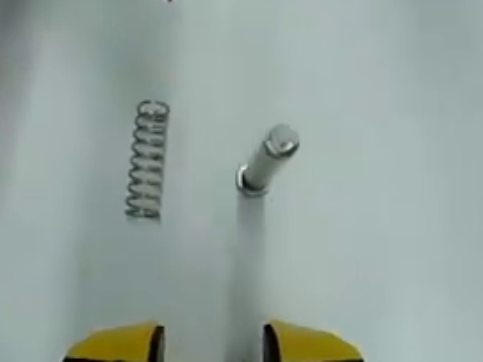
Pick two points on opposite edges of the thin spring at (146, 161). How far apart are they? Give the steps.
True size ≈ 5.7 cm
Opposite edges: (142, 219), (152, 100)
Apparent size = √((152 − 142)² + (219 − 100)²) = 119 px
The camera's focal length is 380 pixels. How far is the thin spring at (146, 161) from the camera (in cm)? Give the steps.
Distance = focal length × true size ÷ apparent size = 380 × 5.7 ÷ 119 = 18.2 cm
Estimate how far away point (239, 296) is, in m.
0.158
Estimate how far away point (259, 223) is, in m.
0.167
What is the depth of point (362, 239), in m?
0.166
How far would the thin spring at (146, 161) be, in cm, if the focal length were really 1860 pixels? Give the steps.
Distance = focal length × true size ÷ apparent size = 1860 × 5.7 ÷ 119 = 89.1 cm
